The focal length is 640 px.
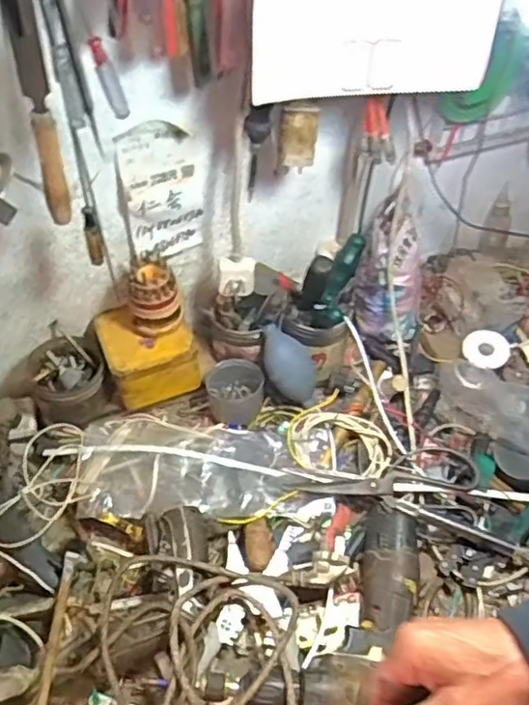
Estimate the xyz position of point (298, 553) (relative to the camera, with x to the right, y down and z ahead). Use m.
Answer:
(0.036, 0.209, 0.633)

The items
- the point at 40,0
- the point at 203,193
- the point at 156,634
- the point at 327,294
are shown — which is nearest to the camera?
the point at 40,0

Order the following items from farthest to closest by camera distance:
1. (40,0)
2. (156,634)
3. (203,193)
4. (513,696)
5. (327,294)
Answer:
(327,294) → (203,193) → (156,634) → (40,0) → (513,696)

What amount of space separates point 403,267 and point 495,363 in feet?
0.514

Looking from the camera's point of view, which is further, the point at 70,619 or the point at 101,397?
the point at 101,397

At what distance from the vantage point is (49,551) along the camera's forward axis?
0.655m

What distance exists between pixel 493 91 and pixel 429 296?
25.4 cm

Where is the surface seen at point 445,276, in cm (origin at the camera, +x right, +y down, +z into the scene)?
(23.4, -9.2, 83.4)

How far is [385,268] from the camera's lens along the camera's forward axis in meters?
0.745

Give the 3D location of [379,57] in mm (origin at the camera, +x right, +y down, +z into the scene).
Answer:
(116, -290, 668)

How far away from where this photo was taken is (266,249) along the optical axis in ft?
2.626

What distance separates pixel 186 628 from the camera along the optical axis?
0.548m

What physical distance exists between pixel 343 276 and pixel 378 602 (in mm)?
365

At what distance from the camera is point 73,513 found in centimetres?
68.0

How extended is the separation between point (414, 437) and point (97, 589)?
1.230 ft

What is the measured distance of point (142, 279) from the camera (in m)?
0.671

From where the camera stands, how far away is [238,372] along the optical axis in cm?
80.1

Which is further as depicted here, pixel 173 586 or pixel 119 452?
pixel 119 452

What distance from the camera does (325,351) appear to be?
29.95 inches

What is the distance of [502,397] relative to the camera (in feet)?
2.461

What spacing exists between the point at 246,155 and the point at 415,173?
0.277m

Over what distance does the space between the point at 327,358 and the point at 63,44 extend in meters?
0.448

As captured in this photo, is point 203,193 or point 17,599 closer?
point 17,599
